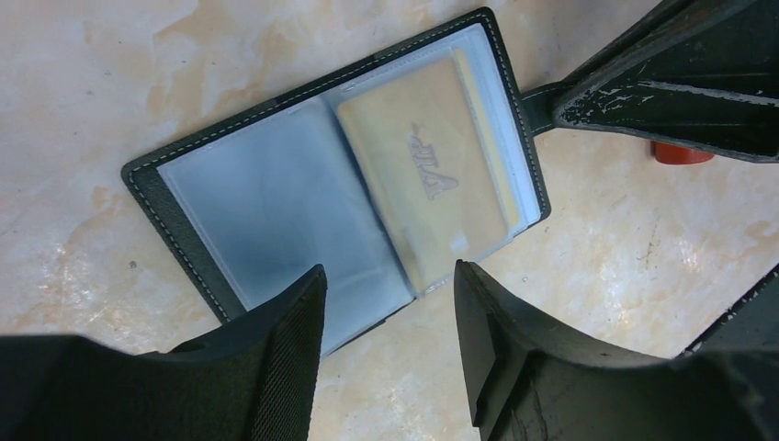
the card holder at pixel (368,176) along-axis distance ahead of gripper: 3.5 cm
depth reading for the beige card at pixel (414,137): 16.5 cm
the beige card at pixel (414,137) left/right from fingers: right by 0.8 cm
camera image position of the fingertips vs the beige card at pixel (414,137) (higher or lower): lower
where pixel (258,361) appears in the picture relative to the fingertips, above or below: below
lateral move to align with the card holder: left by 1.1 cm
